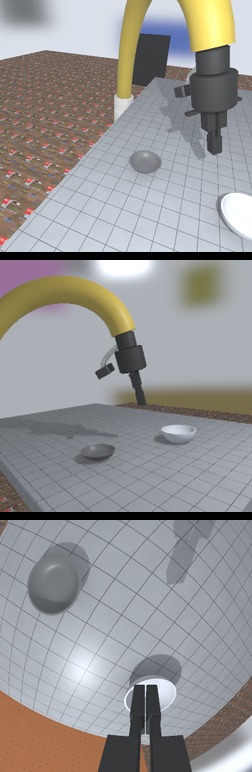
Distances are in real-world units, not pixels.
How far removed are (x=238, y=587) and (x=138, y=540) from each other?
0.20m

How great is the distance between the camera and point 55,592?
0.565ft

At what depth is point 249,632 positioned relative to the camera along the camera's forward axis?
231 millimetres

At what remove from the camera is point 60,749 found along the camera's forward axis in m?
0.37

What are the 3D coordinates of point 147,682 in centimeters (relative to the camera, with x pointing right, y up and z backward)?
(4.0, -6.9, -25.3)

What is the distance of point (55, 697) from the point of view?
260 millimetres

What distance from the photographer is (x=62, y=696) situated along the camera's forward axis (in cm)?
25.9

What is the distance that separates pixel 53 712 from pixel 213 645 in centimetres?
39.3

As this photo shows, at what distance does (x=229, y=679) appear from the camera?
0.29m

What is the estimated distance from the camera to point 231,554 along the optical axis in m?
0.16

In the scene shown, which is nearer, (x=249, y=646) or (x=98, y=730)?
(x=249, y=646)

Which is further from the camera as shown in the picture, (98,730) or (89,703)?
(98,730)

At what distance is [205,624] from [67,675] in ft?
0.88

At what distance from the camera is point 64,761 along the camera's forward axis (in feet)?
1.11

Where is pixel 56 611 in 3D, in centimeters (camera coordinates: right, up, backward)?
(-9.8, 4.7, -17.3)

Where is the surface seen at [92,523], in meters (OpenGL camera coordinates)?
(-0.055, 0.169, -0.137)

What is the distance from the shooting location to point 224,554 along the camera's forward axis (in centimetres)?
15.9

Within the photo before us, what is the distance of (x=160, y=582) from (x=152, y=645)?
100mm

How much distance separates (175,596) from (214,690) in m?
0.27

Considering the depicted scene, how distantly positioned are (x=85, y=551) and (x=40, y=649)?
172 millimetres
